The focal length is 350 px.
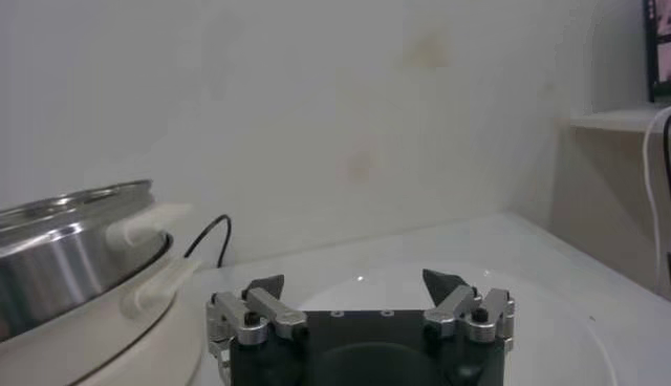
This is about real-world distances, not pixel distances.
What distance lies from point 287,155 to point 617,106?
0.612 metres

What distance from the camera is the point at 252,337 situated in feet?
0.473

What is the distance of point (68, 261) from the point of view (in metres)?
0.270

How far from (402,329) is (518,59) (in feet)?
2.033

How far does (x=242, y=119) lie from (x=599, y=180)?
0.685m

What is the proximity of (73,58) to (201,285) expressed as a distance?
1.486 feet

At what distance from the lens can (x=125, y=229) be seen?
0.974ft

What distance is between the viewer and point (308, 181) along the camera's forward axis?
653 millimetres

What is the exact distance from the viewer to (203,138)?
632 mm

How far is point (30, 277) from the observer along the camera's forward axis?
25.2 cm

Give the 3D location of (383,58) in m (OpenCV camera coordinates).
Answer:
(0.078, -0.245, 0.599)

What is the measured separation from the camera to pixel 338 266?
587 millimetres

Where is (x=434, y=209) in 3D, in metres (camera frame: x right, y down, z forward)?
(0.187, 0.019, 0.672)

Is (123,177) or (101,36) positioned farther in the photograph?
(123,177)

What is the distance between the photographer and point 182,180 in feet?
2.146

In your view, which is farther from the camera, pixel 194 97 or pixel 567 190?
pixel 567 190

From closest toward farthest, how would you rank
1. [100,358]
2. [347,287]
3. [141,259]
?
[100,358], [141,259], [347,287]
